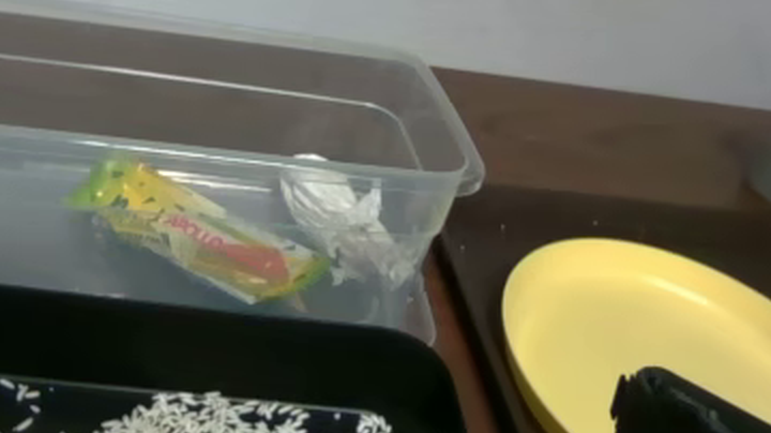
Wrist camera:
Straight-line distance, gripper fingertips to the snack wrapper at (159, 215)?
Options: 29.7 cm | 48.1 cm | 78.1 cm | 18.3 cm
18.3 cm
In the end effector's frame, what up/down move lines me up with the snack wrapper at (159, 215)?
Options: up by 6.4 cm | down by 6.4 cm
down by 6.4 cm
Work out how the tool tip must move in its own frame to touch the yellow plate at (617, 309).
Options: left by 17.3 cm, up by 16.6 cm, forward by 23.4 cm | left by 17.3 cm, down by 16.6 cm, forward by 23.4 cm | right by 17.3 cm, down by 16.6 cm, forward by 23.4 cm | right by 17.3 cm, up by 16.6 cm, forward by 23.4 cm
right by 17.3 cm, down by 16.6 cm, forward by 23.4 cm
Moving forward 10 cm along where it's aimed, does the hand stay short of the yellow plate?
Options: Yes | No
Yes
